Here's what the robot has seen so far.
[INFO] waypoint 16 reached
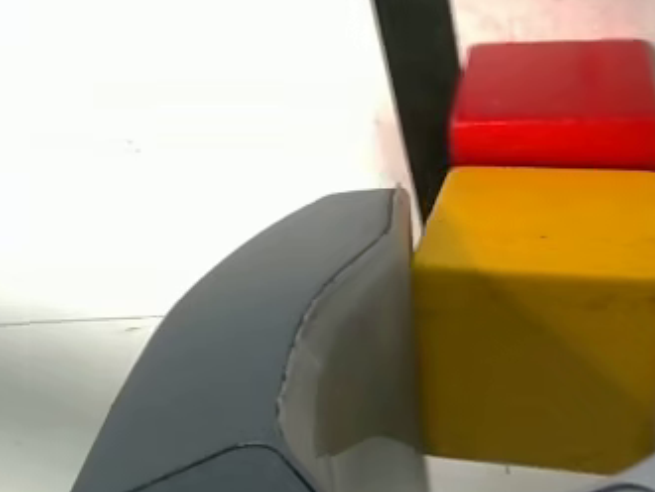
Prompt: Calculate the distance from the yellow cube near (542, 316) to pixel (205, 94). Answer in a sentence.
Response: Measured point to point, the yellow cube near (542, 316) and pixel (205, 94) are 0.120 m apart.

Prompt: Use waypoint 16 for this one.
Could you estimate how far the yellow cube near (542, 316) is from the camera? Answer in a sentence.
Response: From the lens, the yellow cube near (542, 316) is about 0.113 m away.

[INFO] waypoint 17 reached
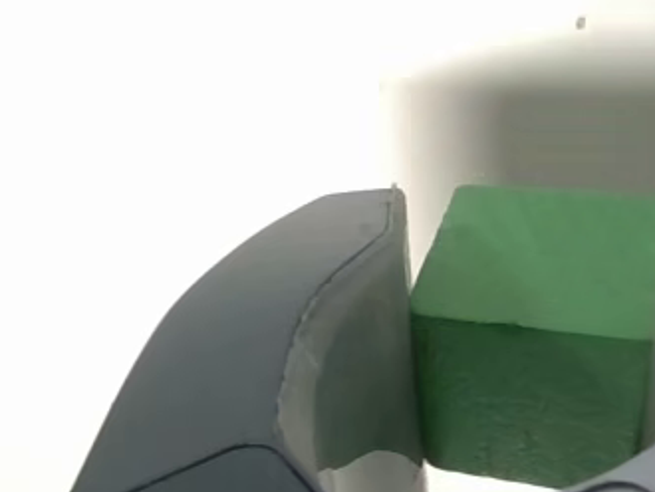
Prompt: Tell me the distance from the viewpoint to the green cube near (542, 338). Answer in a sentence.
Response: The green cube near (542, 338) has a depth from the camera of 0.111 m.

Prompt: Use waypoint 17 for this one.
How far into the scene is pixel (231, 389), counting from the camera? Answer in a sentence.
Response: Pixel (231, 389) lies at roughly 0.082 m from the camera.

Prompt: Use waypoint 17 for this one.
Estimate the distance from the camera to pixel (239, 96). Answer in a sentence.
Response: From where the picture was taken, pixel (239, 96) is about 0.201 m away.

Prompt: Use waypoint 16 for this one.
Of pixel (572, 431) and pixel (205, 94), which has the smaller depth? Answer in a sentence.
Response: For pixel (572, 431) versus pixel (205, 94), closer to the camera is pixel (572, 431).

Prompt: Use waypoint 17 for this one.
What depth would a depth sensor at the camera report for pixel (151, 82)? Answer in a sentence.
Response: Pixel (151, 82) appears at a camera distance of 0.206 m.

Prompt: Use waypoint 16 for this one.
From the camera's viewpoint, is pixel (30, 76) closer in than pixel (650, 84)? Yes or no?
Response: no

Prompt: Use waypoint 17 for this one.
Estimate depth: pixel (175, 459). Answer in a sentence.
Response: From the look of it, pixel (175, 459) is 0.076 m from the camera.

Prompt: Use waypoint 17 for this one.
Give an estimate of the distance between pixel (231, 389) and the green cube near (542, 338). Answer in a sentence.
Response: The direct distance between pixel (231, 389) and the green cube near (542, 338) works out to 0.050 m.

